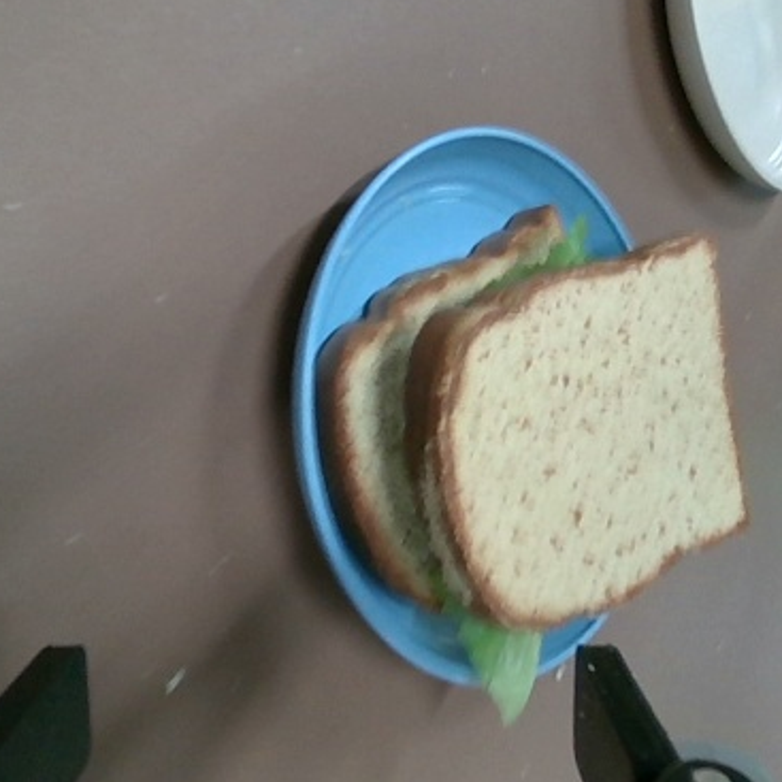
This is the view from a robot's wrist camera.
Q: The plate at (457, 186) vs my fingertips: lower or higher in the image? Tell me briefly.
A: In the image, the plate at (457, 186) appears higher than the fingertips.
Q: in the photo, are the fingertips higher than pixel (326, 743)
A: Yes.
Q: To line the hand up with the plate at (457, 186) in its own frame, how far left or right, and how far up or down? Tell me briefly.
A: Move the gripper 0.037 m right and 0.111 m up.
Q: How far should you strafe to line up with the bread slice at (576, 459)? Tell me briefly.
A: About 0.072 m right.
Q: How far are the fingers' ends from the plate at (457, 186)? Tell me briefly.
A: 0.195 m from the fingertips.
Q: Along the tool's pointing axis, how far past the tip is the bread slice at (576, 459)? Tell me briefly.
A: About 0.105 m along the axis.
